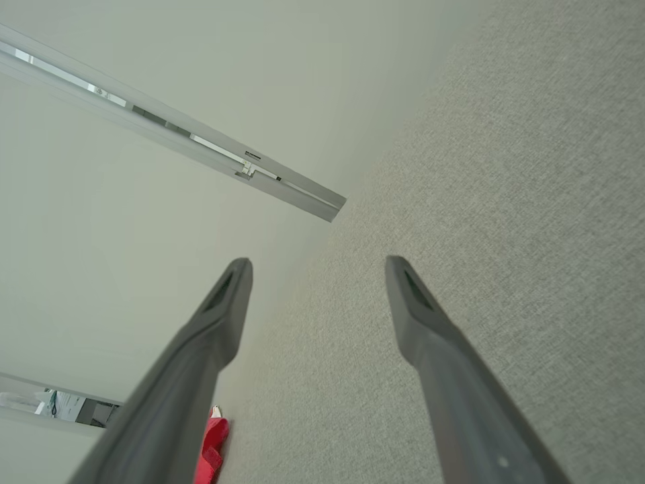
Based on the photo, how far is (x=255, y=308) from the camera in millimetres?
951

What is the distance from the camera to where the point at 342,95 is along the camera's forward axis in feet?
2.220

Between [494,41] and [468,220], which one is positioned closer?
[468,220]

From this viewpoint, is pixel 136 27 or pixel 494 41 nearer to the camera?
pixel 494 41

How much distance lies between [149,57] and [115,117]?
145 millimetres

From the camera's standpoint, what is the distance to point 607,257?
151 millimetres

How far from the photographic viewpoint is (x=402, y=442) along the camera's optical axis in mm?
210

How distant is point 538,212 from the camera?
18.9cm

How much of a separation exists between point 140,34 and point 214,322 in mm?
712

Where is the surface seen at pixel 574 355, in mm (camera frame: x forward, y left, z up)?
(149, -111, -50)

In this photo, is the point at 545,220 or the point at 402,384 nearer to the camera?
the point at 545,220

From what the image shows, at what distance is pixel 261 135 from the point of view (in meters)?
0.702

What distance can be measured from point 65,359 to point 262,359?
909 mm

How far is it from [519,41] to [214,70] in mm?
544

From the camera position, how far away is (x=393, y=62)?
0.653m

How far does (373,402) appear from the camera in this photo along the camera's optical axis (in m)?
0.244

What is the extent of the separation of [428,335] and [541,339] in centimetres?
11.7

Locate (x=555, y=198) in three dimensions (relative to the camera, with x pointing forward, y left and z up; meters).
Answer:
(0.183, -0.126, 0.023)

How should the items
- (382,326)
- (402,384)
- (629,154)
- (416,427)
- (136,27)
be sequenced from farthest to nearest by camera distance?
(136,27) → (382,326) → (402,384) → (416,427) → (629,154)

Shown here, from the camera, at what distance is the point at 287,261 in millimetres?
887

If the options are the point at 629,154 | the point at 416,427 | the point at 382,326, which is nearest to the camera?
the point at 629,154

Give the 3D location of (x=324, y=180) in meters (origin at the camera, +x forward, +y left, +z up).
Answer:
(0.774, -0.004, 0.142)

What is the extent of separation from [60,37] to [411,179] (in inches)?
27.40
